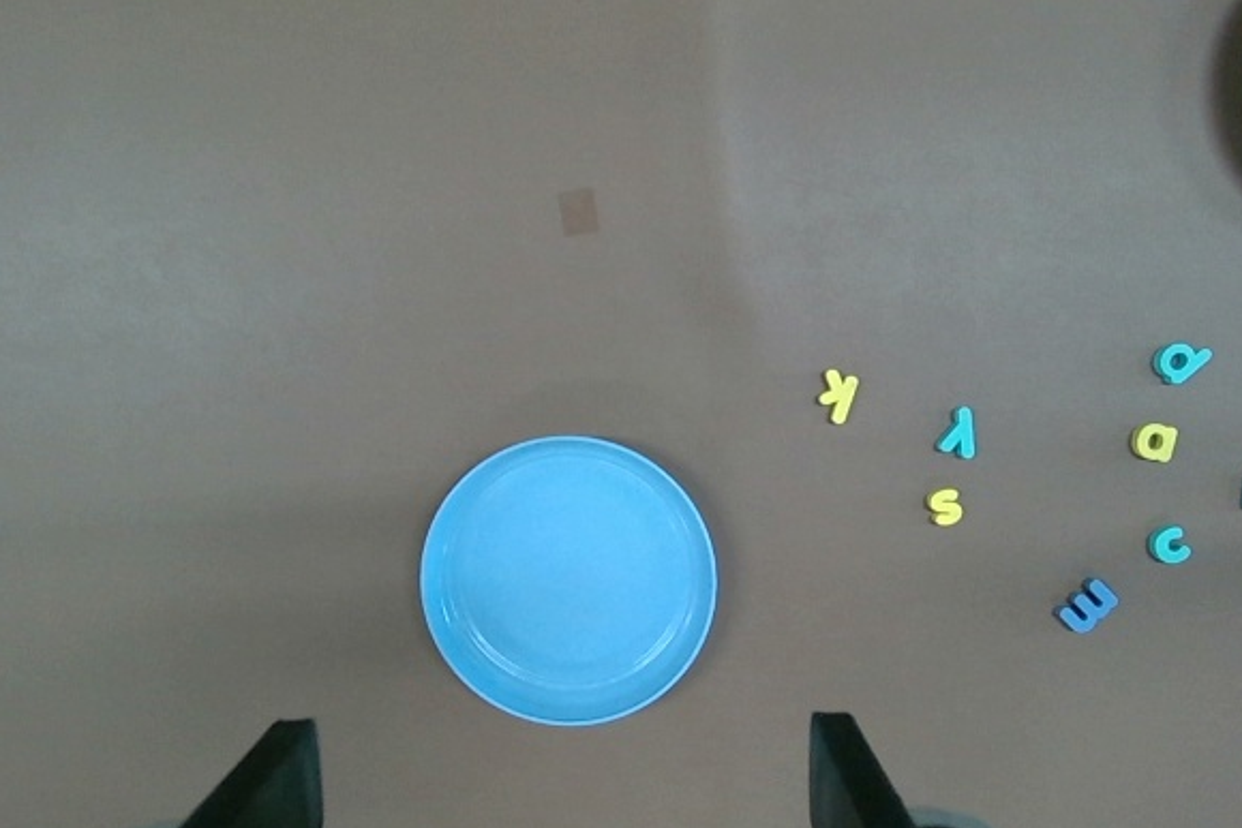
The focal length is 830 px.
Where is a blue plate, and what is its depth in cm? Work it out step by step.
Pixel: (568, 580)
Edge pixels: (422, 580), (716, 580)
Apparent size = 716 - 422 = 294 px
True size ~ 19.7 cm
Distance from the camera = focal length * true size / apparent size = 830 * 19.7 / 294 = 55.6 cm
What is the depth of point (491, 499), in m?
0.56
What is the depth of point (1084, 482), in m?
0.56
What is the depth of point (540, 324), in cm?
56.0
